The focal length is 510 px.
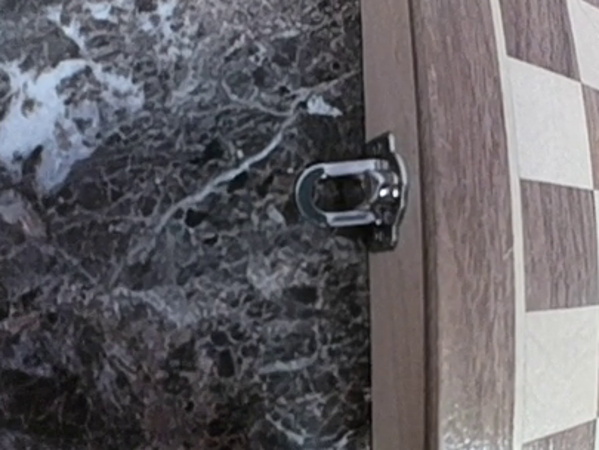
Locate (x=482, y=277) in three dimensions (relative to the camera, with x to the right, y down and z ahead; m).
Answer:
(0.038, 0.011, 0.101)

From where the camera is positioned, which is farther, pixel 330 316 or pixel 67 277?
pixel 330 316

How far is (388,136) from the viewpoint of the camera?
11.0 cm

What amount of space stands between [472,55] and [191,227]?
0.239 ft

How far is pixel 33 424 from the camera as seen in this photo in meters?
0.09

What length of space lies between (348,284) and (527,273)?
41 millimetres

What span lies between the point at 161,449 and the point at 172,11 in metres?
0.10

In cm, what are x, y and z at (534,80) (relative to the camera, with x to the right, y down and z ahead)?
(5.8, -3.7, 11.4)

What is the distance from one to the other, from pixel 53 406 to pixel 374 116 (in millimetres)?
95

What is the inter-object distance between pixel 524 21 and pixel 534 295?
0.07 meters

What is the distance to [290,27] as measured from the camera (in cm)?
11.9

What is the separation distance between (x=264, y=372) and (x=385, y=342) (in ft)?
0.09

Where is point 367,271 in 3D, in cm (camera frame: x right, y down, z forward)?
(1.6, 1.1, 11.9)

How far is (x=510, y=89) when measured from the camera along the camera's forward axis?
110 millimetres

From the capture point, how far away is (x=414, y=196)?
102 mm

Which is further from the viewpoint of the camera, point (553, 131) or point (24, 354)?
point (553, 131)

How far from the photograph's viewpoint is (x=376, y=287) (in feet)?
0.37

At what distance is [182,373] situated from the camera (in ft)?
0.33

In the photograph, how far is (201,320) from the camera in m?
0.10

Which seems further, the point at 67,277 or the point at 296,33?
the point at 296,33

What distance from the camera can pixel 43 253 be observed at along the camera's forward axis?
9.3cm
